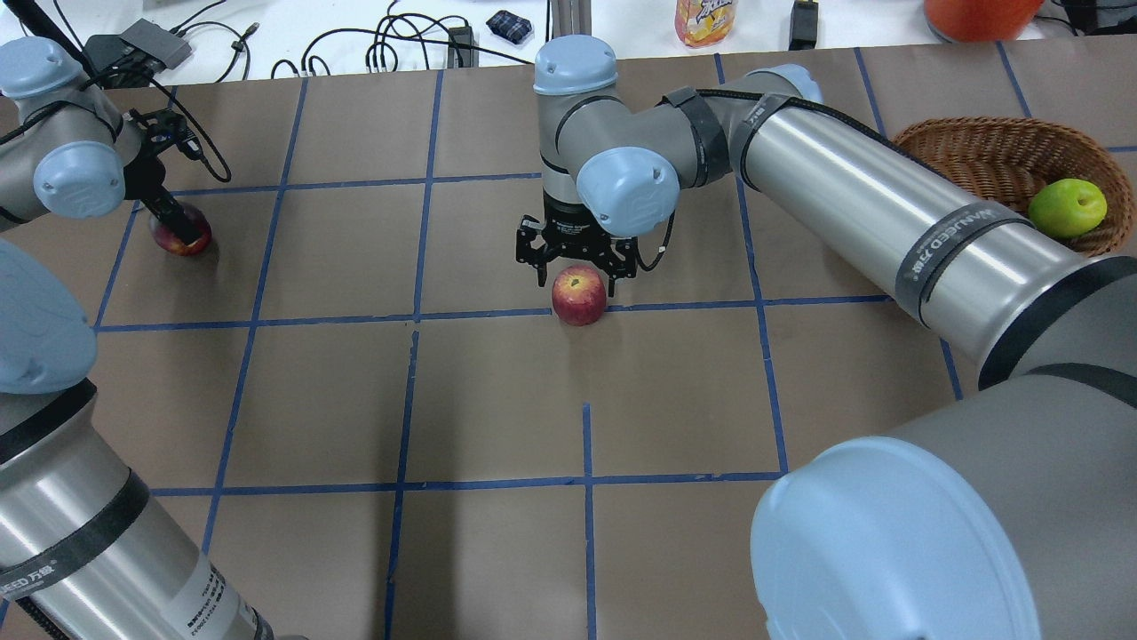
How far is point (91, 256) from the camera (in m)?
0.976
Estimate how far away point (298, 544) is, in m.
0.772
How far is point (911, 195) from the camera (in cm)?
37.5
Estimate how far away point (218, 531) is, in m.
0.786
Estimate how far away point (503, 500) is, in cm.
77.9
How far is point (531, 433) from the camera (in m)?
0.812
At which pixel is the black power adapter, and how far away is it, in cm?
(804, 20), 116.2 cm
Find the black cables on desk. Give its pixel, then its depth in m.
(183, 27), 1.277 m
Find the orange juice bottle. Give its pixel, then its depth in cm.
(697, 22), 114.8 cm
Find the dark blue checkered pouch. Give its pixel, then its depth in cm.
(512, 28), 121.1 cm
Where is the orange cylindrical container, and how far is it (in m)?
(967, 21), 1.100 m
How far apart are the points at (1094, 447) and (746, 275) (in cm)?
69.4
